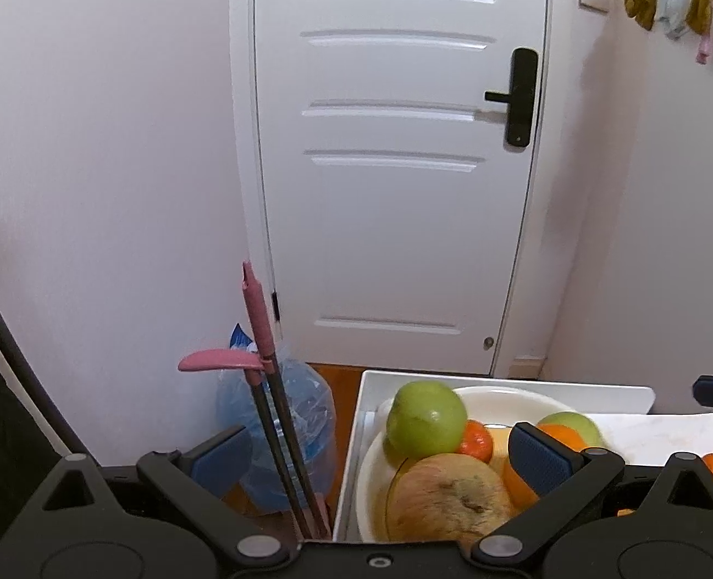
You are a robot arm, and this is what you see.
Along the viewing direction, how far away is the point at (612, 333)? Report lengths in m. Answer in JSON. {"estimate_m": 0.872}
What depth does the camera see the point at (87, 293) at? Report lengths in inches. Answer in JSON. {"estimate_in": 22.0}
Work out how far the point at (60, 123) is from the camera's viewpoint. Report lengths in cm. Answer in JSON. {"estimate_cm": 44.8}
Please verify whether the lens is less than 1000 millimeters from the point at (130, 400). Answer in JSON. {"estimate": true}
